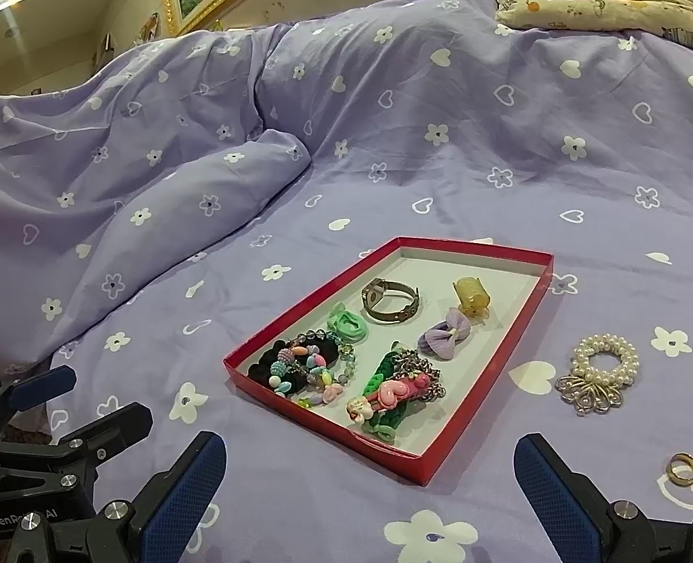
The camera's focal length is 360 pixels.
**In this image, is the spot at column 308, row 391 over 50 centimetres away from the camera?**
Nope

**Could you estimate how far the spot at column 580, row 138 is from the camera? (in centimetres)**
45 centimetres

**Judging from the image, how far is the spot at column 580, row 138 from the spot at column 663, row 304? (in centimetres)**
33 centimetres

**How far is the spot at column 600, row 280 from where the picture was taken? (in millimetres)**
313 millimetres

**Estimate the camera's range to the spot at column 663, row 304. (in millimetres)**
248 millimetres

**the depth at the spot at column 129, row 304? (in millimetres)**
537 millimetres

